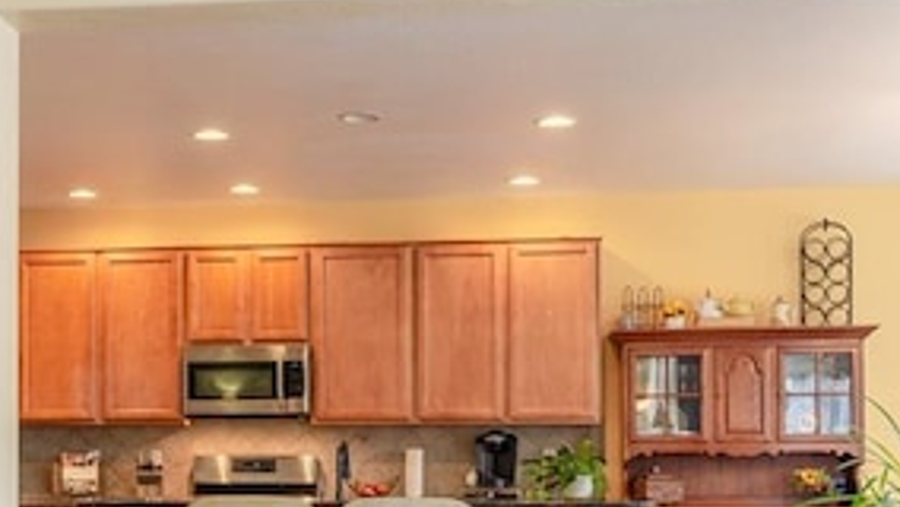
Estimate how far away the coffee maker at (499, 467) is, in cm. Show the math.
Edge pixels: (498, 428), (496, 497)
Physical span ≈ 39.2 cm
Apparent span = √((498 − 496)² + (497 − 428)²) = 69 px
Focal length ≈ 1310 px
Depth = focal length × physical span ÷ apparent span = 1310 × 39.2 ÷ 69 = 744.2 cm
